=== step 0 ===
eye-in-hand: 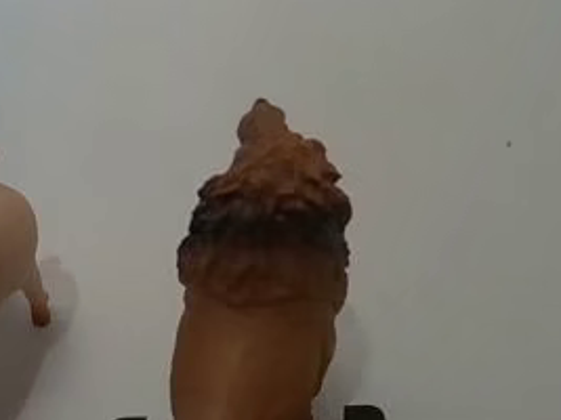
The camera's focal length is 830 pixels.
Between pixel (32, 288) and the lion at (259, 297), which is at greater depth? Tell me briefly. It would be pixel (32, 288).
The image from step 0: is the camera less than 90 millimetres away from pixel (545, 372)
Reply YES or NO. NO.
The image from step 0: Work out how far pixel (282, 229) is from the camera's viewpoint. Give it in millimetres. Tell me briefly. Its depth is about 160 millimetres.
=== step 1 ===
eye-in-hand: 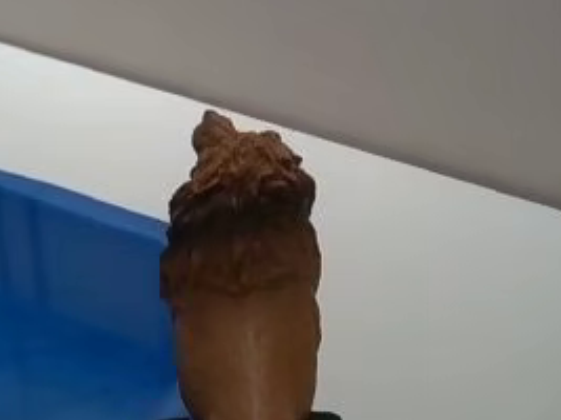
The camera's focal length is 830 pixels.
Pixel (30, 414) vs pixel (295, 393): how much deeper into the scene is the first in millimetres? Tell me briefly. Around 198 millimetres deeper.
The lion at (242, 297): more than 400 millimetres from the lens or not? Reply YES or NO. NO.
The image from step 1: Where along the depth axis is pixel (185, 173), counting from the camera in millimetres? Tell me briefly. It's 535 millimetres away.
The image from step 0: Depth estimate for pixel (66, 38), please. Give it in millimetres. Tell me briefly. It's roughly 276 millimetres from the lens.
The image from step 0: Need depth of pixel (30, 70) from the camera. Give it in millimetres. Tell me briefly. The camera is 267 millimetres from pixel (30, 70).
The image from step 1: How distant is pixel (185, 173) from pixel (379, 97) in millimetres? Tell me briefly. They're about 139 millimetres apart.
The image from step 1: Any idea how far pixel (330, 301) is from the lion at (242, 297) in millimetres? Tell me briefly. Just about 290 millimetres.
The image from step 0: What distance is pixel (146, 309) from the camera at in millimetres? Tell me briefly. Pixel (146, 309) sits about 215 millimetres away.
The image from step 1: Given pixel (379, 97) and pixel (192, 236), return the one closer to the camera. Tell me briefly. Pixel (192, 236) is nearer.
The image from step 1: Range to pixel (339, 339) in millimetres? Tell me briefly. Roughly 425 millimetres.
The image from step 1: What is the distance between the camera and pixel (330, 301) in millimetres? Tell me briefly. Roughly 447 millimetres.
